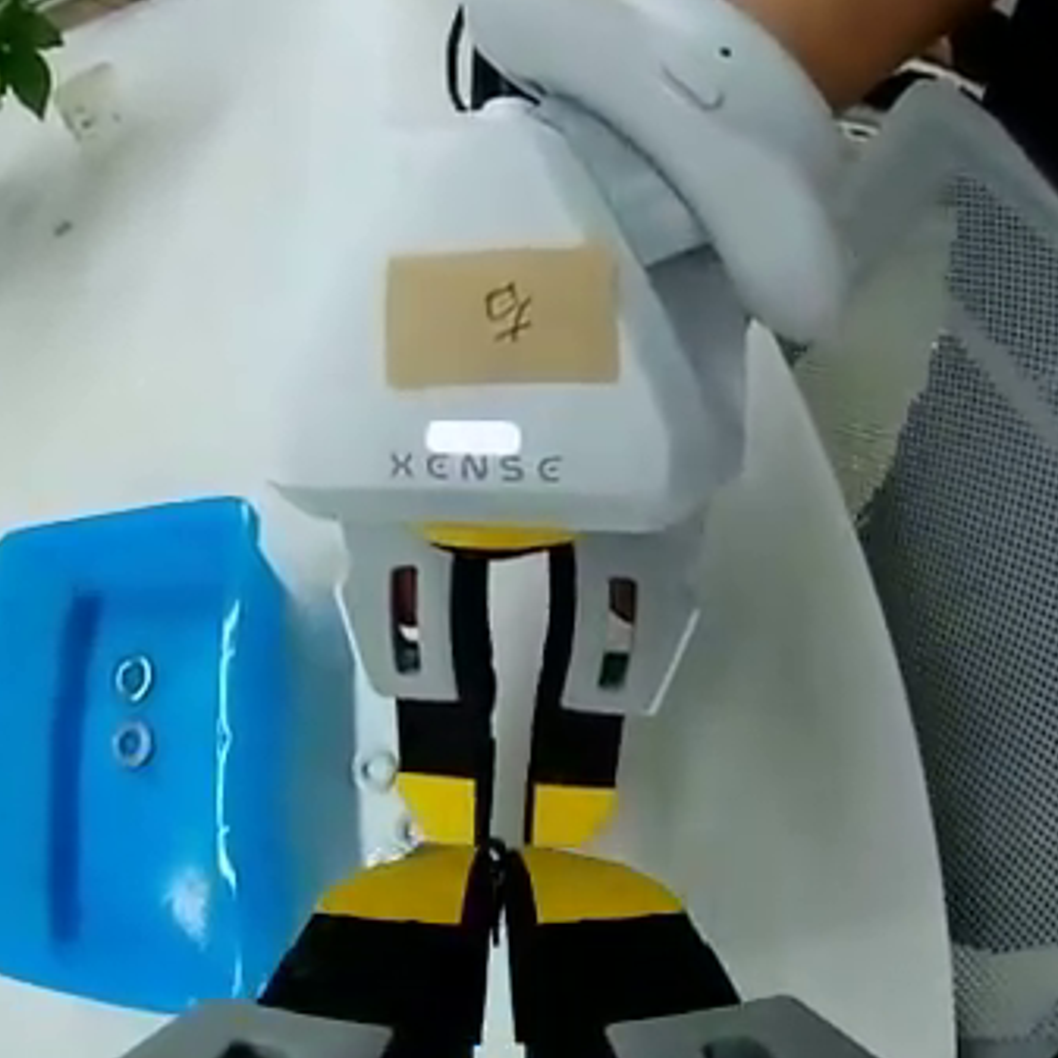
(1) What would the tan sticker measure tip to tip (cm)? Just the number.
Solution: 2.5
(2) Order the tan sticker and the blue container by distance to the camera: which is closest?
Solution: tan sticker
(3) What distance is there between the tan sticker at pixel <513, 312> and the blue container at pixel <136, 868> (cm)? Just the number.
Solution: 23.8
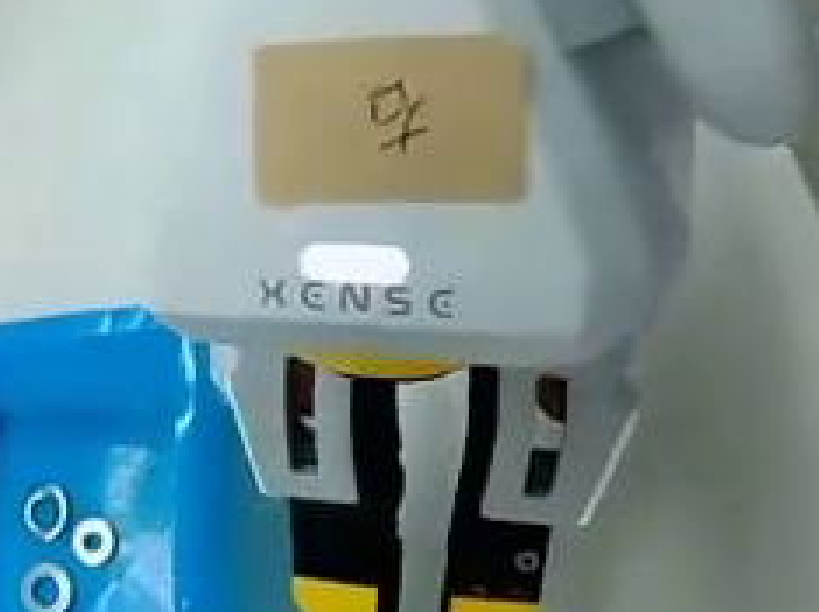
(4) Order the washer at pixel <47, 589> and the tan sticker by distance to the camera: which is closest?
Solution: tan sticker
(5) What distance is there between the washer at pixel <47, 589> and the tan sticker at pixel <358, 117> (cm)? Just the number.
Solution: 21.5
